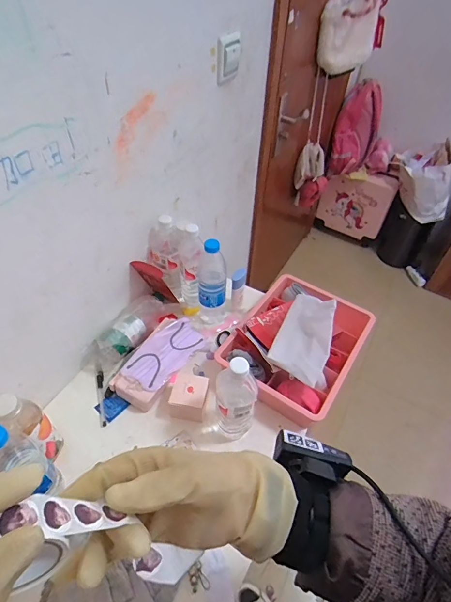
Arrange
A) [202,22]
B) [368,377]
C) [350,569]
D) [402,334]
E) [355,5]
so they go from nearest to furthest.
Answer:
[350,569], [202,22], [355,5], [368,377], [402,334]

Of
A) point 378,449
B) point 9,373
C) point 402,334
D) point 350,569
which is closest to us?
point 350,569

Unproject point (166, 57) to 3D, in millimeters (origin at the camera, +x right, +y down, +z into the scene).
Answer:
(-103, -425, 636)

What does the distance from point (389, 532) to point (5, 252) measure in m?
0.556

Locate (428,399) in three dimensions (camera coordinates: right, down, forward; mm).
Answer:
(920, 443, 1641)

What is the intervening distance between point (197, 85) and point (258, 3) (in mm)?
265

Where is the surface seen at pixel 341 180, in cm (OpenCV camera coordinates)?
(64.8, -67.3, 202.2)

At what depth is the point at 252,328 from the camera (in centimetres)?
74.4

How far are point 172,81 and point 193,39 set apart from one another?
9.3 cm

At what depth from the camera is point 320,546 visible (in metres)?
0.295

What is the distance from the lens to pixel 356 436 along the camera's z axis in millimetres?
1442

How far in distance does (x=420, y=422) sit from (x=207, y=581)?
133.3 centimetres

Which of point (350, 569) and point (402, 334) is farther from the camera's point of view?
point (402, 334)

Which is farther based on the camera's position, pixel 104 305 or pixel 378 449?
pixel 378 449

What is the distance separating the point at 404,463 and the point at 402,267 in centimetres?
116.4

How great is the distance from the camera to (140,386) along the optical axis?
27.84 inches

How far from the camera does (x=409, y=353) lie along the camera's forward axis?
178.4 centimetres

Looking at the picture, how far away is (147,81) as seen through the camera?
61.6 cm

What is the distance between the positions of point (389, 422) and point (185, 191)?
1292 mm

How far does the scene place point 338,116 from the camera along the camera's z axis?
5.793 ft

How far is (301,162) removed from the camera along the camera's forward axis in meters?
1.508

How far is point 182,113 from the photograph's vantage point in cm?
73.6

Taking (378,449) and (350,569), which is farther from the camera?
(378,449)
